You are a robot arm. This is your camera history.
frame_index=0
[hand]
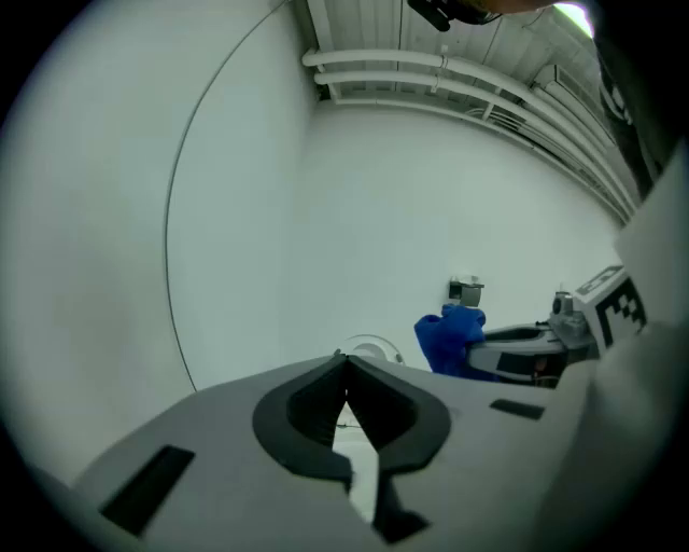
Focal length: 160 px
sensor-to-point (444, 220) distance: 882 mm
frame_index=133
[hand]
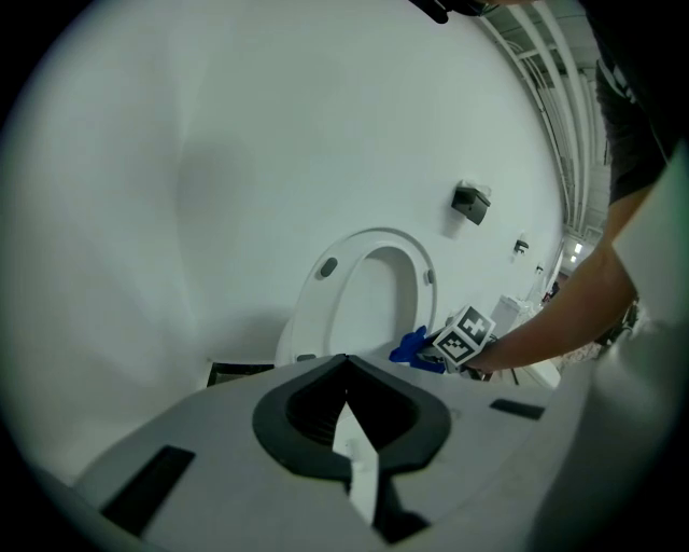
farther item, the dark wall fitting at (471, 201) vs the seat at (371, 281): The dark wall fitting
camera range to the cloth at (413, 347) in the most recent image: 372 mm
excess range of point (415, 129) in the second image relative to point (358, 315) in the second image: 98 mm
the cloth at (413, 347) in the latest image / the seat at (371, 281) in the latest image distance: 203 mm
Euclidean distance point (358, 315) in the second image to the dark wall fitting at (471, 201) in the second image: 686 mm
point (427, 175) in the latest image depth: 549 mm
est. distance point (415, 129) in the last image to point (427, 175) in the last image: 186 mm
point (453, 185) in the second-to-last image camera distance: 885 mm
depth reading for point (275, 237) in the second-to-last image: 868 mm
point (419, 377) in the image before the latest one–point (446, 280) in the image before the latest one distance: 955 mm
